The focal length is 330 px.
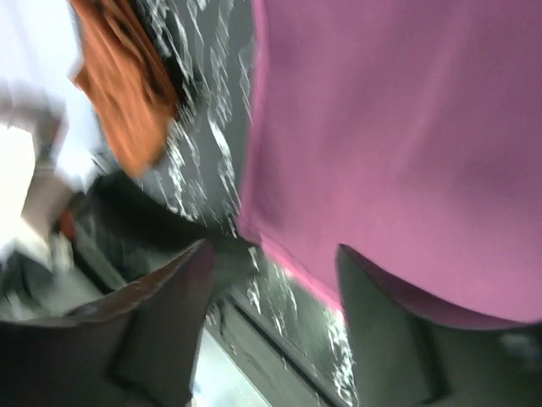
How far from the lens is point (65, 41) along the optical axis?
1.574 feet

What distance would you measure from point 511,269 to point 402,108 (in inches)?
3.67

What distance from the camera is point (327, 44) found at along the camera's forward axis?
0.18m

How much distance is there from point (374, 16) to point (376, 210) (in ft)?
0.34

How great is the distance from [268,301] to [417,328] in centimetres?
29.3

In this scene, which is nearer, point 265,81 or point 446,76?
point 446,76

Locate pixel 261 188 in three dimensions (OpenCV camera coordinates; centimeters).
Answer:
(-1.1, -1.5, 27.6)

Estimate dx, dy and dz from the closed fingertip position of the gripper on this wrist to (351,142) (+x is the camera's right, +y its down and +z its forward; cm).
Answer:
(4.7, -5.7, 4.6)

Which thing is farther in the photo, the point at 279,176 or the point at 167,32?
the point at 167,32

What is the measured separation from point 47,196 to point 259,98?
5.88 inches

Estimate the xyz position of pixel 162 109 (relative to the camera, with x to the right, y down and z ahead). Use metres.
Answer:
(-0.102, -0.088, 0.300)

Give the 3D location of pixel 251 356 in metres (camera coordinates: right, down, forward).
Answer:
(-0.030, 0.194, 0.429)

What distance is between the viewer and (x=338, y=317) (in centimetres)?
26.8

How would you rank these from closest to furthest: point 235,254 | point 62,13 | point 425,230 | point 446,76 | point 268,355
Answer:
1. point 446,76
2. point 425,230
3. point 235,254
4. point 268,355
5. point 62,13

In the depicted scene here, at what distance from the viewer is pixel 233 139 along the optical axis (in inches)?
10.98

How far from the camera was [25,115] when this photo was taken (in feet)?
0.52

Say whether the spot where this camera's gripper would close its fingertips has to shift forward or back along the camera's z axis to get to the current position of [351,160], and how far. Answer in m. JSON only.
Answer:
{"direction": "forward", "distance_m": 0.050}

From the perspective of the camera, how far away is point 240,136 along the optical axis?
0.27 meters

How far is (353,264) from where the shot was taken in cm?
11.2

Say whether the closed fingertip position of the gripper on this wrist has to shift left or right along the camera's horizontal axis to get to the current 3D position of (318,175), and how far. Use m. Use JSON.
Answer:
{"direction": "right", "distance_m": 0.032}

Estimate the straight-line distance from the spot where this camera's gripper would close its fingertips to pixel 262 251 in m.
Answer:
0.17

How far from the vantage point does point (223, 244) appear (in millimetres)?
244

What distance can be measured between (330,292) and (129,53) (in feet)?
0.90

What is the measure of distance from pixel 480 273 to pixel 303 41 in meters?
0.16

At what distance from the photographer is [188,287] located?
4.24 inches

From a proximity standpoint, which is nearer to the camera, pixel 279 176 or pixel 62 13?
pixel 279 176

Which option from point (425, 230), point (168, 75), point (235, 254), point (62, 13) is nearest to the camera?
point (425, 230)
